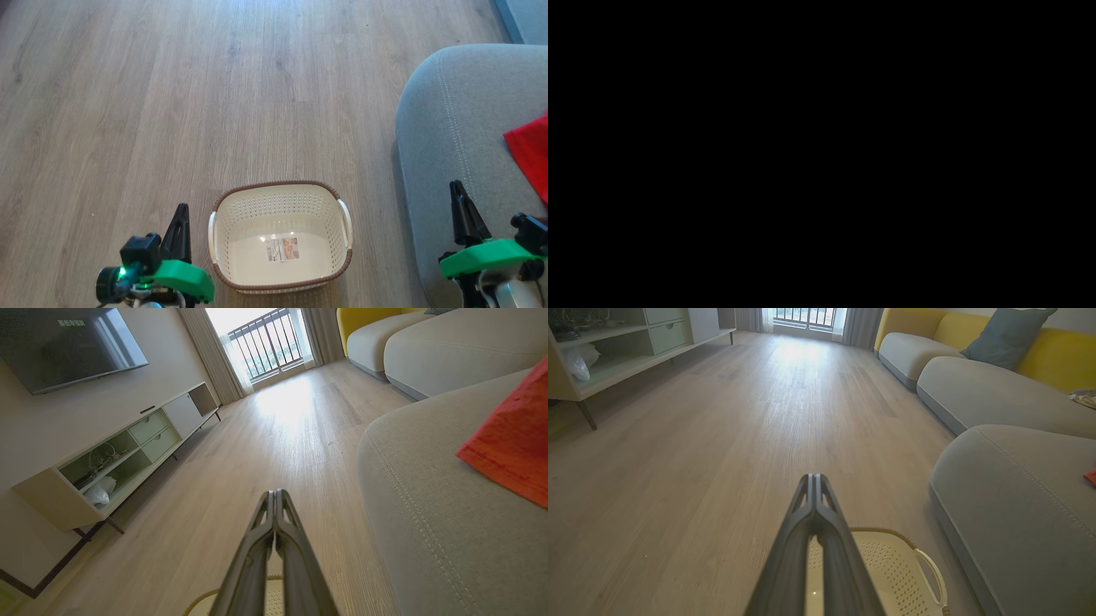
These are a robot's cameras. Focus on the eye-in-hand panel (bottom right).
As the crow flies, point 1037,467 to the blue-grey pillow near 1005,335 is 1.569 m.
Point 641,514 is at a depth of 0.592 m.
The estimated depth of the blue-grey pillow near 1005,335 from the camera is 1.405 m.
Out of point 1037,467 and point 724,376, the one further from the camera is point 724,376.
